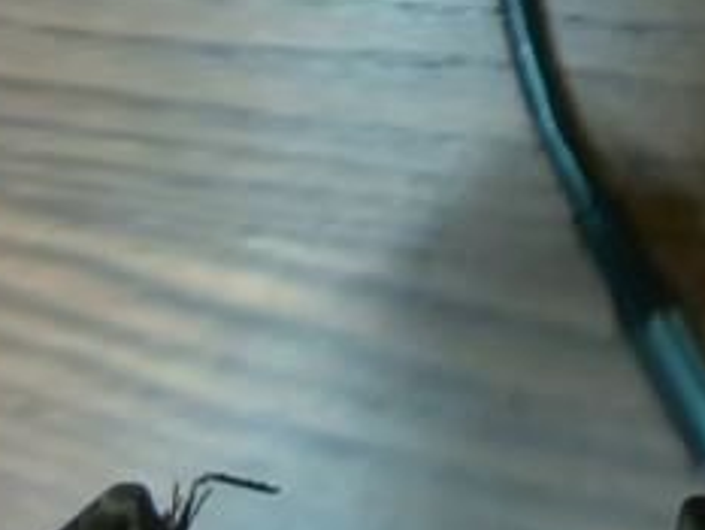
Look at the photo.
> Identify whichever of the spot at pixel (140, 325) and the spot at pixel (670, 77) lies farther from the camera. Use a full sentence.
For the spot at pixel (140, 325) versus the spot at pixel (670, 77), the deeper object is the spot at pixel (140, 325).
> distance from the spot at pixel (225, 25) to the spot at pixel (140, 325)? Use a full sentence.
Measured point to point, the spot at pixel (225, 25) and the spot at pixel (140, 325) are 0.051 m apart.
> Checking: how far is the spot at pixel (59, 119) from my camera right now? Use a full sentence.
The photo places the spot at pixel (59, 119) at a depth of 0.151 m.
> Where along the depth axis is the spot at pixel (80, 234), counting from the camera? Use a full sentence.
Looking through the camera, the spot at pixel (80, 234) is about 0.157 m away.
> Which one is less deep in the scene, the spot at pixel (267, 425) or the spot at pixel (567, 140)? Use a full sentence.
The nearer to the camera, of the spot at pixel (267, 425) and the spot at pixel (567, 140), is the spot at pixel (567, 140).
